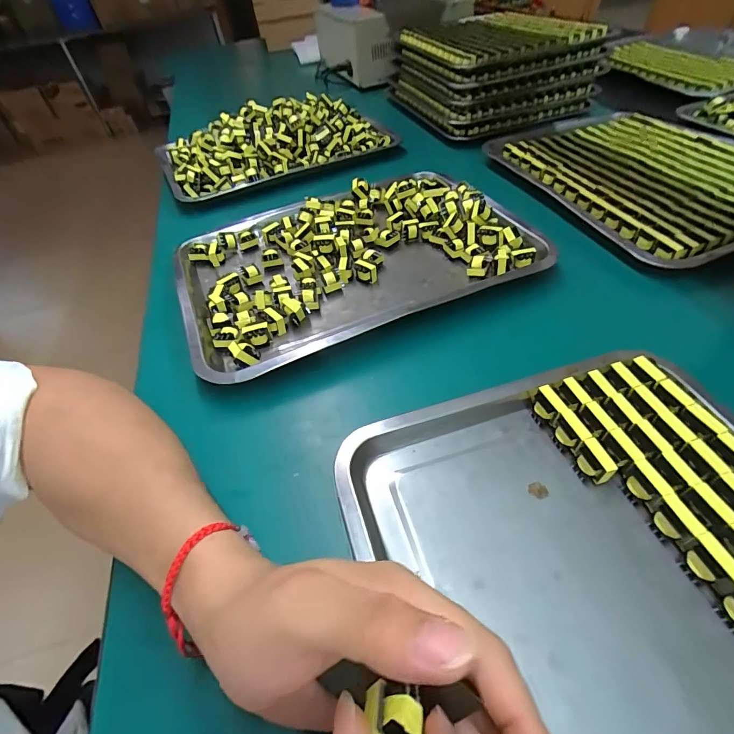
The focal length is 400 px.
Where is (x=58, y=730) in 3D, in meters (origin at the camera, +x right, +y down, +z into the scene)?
(-0.264, 0.311, 0.340)

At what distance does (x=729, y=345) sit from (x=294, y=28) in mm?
1623

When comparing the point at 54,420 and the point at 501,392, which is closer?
the point at 54,420

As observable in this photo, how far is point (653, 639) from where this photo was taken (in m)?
0.213

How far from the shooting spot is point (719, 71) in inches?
28.01

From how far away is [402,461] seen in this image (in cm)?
29.3

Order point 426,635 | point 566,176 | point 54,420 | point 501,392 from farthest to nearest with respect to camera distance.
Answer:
point 566,176 > point 501,392 > point 54,420 > point 426,635

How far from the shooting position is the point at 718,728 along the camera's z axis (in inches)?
7.47

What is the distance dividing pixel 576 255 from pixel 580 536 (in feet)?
0.990

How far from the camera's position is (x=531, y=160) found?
0.562 metres

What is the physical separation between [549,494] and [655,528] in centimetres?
6.1

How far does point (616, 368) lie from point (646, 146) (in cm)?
44.7

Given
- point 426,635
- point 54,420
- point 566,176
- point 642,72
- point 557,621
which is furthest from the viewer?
point 642,72

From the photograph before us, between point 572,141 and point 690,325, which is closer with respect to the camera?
point 690,325

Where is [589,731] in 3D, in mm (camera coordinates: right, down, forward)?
(108, 177, 193)

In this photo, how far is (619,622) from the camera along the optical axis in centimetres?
21.8

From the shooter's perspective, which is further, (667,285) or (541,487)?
(667,285)

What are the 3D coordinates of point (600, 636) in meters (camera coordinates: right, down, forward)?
(0.127, 0.146, 0.215)

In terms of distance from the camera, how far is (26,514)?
0.842 m

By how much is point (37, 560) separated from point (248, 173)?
922 millimetres

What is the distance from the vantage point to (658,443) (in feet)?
0.864

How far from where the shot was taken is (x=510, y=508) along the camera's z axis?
0.263 metres

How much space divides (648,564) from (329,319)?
0.315m
